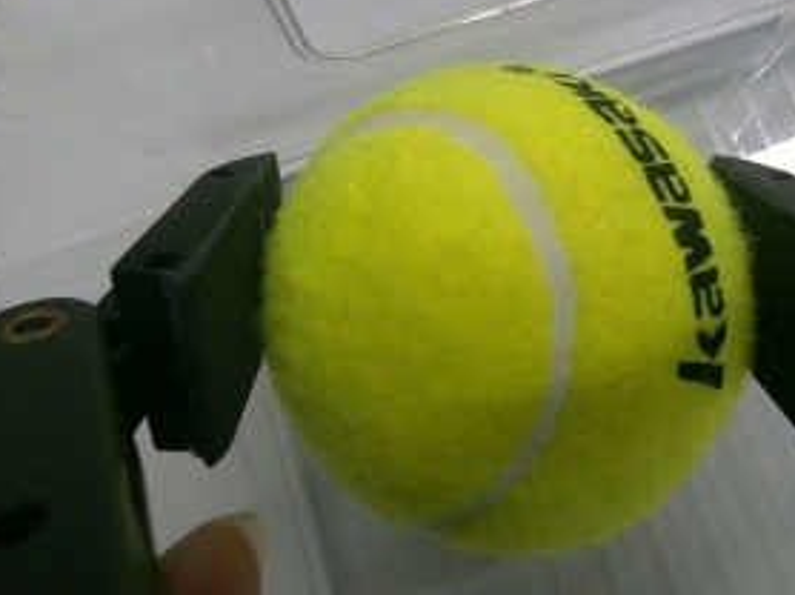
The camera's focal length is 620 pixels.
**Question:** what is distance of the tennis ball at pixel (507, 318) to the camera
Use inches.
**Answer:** Somewhere near 2.9 in.

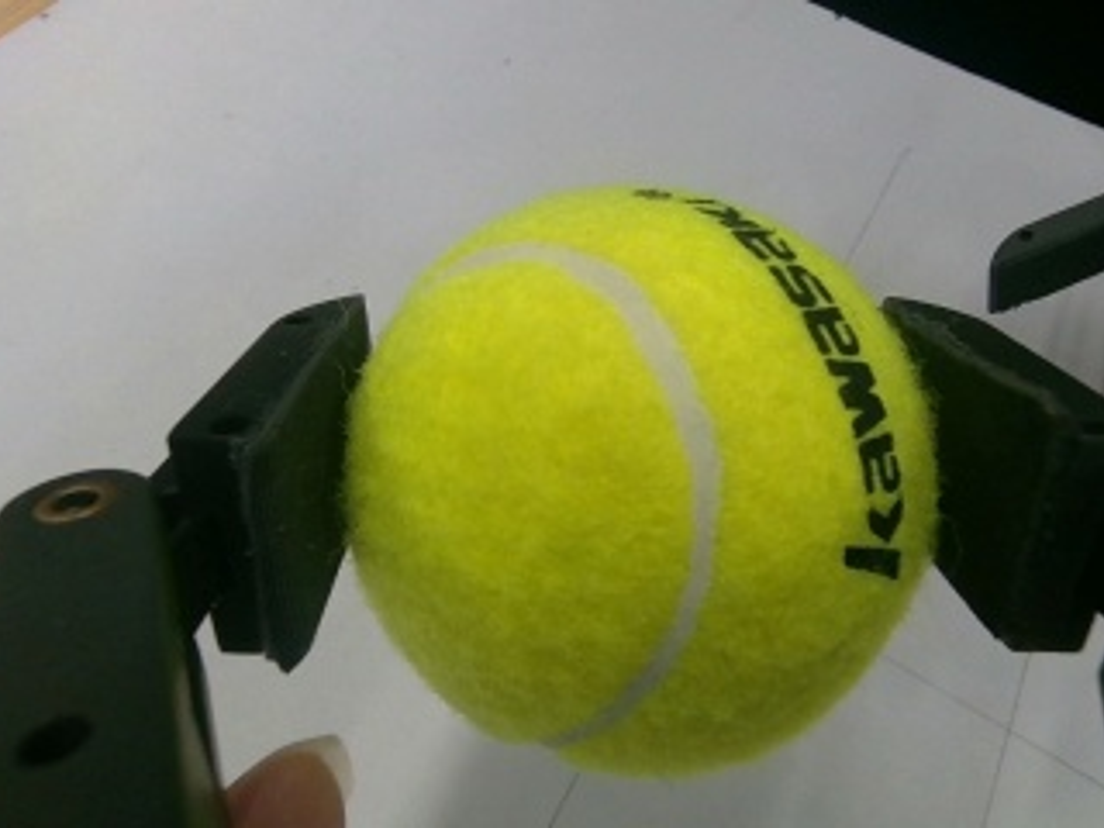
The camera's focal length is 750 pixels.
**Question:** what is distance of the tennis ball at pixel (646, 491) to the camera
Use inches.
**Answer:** Somewhere near 2.9 in.

